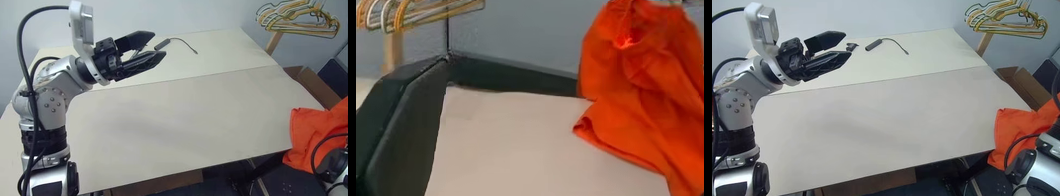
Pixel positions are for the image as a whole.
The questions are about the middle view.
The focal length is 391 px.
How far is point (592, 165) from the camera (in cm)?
54.4
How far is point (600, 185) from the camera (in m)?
0.502
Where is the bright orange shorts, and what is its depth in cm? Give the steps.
Pixel: (650, 89)
Edges: (611, 154), (701, 39)
Size in the image = sqrt((701 - 611)^2 + (154 - 39)^2) = 146 px
Real size ≈ 21.0 cm
Distance = focal length * real size / size in the image = 391 * 21.0 / 146 = 56.2 cm
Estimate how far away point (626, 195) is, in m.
0.484
